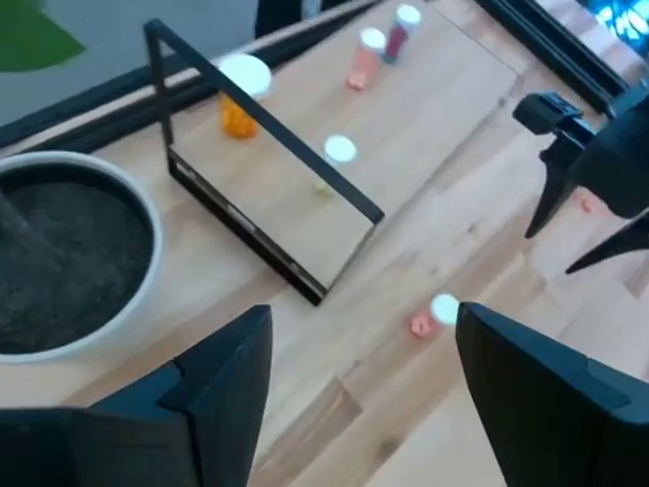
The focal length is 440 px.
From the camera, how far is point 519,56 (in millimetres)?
654

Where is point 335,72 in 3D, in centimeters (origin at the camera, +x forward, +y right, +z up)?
(49.1, 1.3, 19.1)

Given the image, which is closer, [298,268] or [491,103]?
[298,268]

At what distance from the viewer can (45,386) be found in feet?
1.123

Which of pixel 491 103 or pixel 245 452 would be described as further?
pixel 491 103

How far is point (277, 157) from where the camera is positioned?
0.427 meters

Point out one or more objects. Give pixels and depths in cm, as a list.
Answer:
- white pot (16, 264): 26.5 cm

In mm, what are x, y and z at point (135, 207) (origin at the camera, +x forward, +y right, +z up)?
(290, -125, 24)

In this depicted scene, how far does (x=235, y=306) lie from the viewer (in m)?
0.403

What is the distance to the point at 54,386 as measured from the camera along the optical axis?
0.344 m

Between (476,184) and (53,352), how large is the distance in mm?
463

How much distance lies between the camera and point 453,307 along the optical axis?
15.09 inches

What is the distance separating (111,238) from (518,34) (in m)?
0.658

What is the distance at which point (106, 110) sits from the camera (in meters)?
0.448

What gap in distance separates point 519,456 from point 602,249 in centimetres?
30.5

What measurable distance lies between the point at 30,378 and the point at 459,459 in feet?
1.207

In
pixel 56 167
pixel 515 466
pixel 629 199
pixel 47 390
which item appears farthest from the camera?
pixel 47 390

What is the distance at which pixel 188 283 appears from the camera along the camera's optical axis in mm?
402
